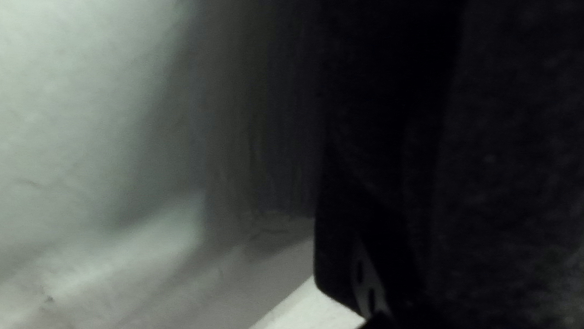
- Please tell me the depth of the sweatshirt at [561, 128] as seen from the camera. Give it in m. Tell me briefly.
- 0.083 meters, roughly.
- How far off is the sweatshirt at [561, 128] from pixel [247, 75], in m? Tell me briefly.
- Roughly 0.067 meters in a straight line.
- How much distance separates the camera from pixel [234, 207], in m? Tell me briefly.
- Depth: 0.153 meters.
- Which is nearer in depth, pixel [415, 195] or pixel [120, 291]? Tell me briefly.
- pixel [415, 195]
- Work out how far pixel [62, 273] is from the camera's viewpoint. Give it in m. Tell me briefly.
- About 0.122 meters.
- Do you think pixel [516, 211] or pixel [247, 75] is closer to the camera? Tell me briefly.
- Pixel [516, 211], it seems.
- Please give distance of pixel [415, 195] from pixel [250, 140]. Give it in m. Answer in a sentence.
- My estimate is 0.050 meters.
